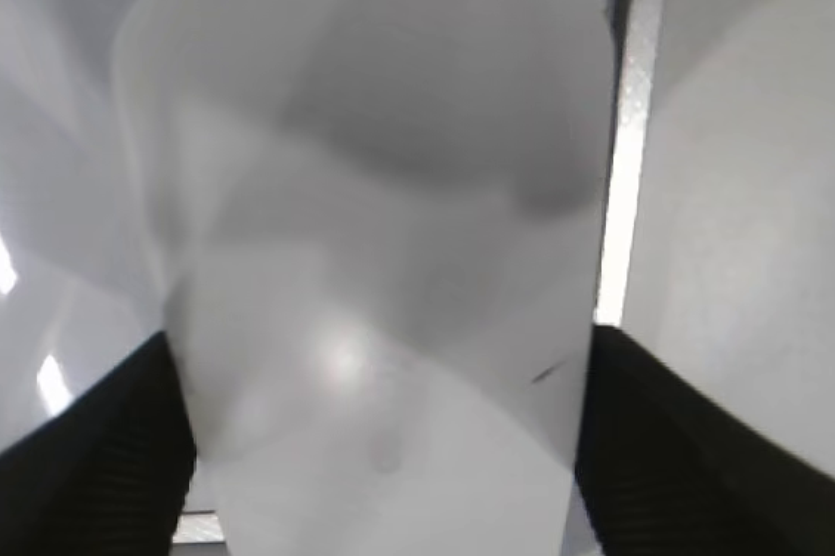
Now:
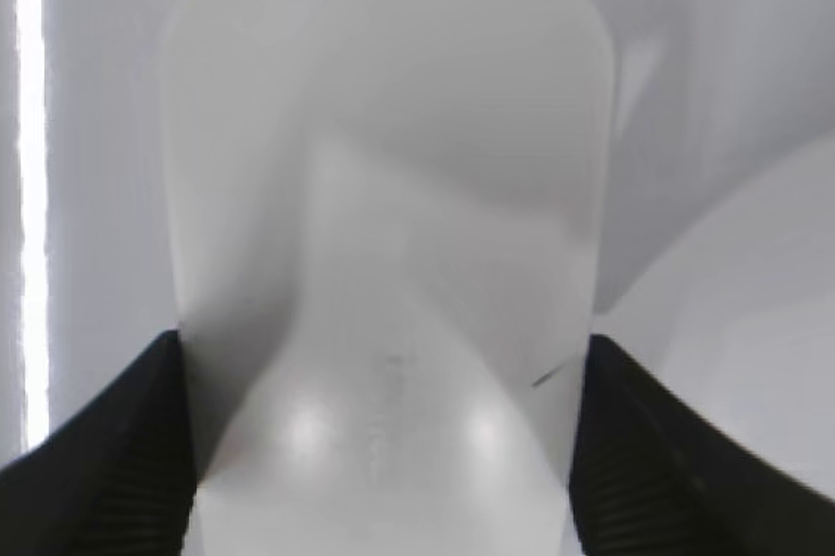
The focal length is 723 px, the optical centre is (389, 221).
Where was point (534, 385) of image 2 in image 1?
moved
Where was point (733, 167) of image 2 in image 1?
out of view
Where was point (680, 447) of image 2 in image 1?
on the gripper
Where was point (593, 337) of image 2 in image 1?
on the gripper
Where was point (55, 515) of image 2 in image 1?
on the gripper
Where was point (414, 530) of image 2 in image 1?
out of view
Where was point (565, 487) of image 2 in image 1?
on the gripper
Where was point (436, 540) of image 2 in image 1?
out of view
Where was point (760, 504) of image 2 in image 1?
on the gripper
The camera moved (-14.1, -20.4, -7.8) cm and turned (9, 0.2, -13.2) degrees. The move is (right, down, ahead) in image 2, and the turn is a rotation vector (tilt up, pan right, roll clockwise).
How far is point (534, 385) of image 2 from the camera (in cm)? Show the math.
In image 1: it moved, so can't triangulate
Estimated depth ≈ 11.2 cm
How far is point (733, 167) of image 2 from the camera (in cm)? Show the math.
In image 1: out of view, so can't triangulate
Estimated depth ≈ 11.9 cm
